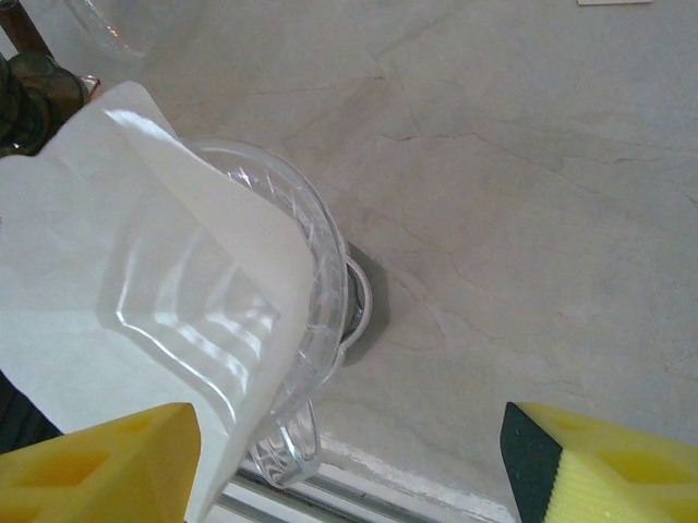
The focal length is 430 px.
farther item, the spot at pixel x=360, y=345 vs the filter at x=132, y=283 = spot at pixel x=360, y=345
